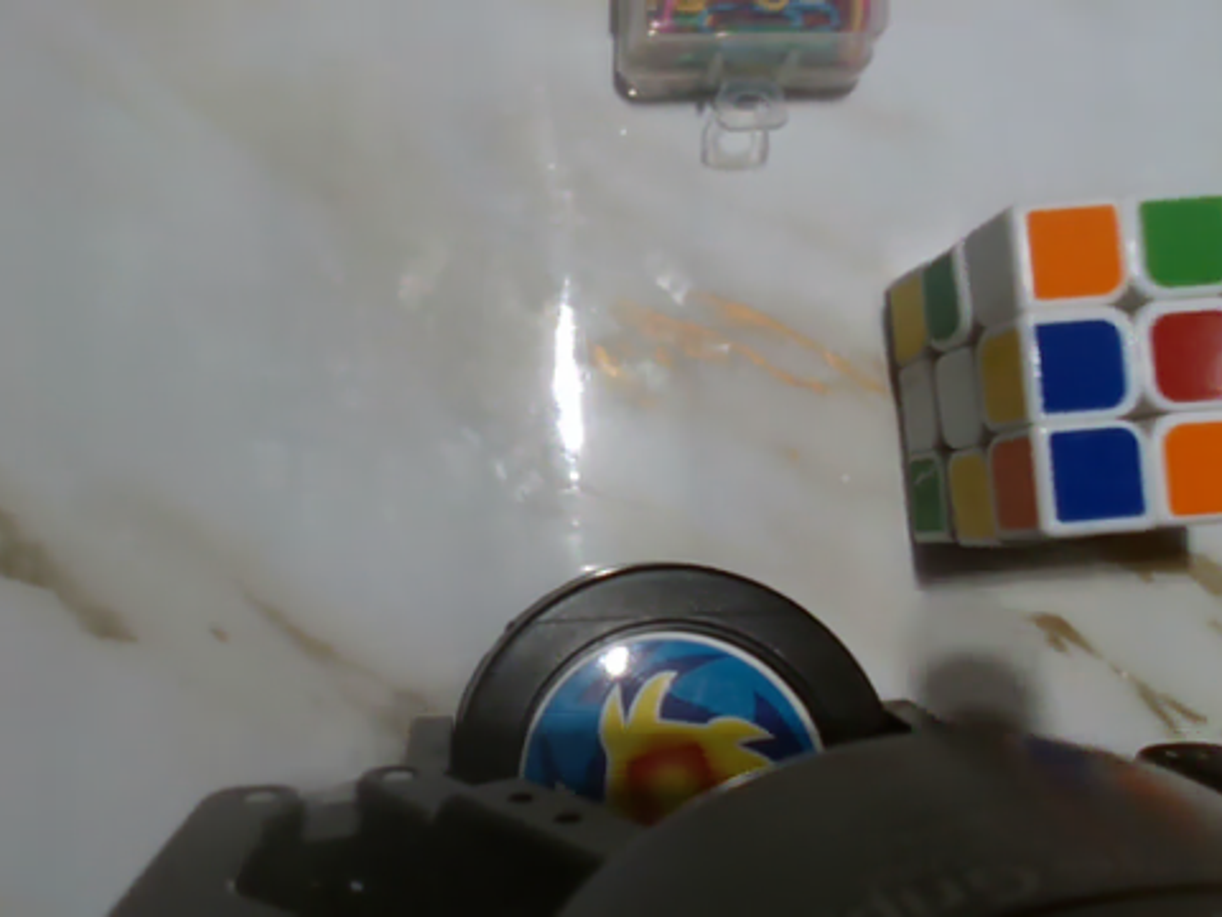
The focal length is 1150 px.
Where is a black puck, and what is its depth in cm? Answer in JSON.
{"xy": [665, 678], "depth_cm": 18.1}
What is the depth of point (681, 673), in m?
0.181
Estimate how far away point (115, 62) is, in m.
0.255
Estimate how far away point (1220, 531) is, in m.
0.239
